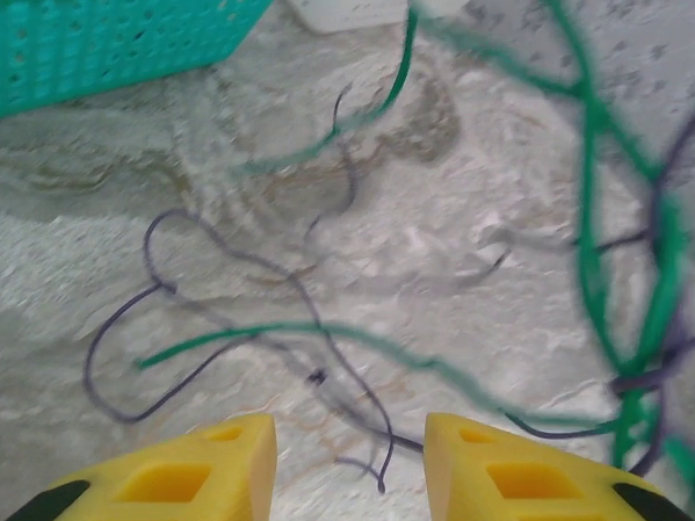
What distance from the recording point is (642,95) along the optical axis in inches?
18.74

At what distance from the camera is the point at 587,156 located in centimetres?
45.6

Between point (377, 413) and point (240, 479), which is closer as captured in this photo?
point (240, 479)

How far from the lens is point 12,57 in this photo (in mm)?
173

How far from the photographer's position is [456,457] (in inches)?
2.77

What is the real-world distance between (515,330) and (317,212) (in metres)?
0.150

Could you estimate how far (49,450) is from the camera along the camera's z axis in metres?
0.162

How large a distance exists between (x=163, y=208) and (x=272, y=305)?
0.073m

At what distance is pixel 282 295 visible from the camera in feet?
0.768

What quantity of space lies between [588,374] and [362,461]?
18.6cm

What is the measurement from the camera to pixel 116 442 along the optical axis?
0.567 ft

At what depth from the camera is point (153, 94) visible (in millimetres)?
256

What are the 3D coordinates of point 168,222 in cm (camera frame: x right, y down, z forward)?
(-8.9, -1.9, 22.5)

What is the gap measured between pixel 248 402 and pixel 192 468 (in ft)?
0.449

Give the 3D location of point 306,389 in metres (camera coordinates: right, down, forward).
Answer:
(-0.019, 0.062, 0.217)

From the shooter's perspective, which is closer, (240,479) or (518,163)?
(240,479)

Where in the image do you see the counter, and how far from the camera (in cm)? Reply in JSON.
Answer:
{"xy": [59, 255], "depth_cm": 19.5}

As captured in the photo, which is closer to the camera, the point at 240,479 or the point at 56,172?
the point at 240,479
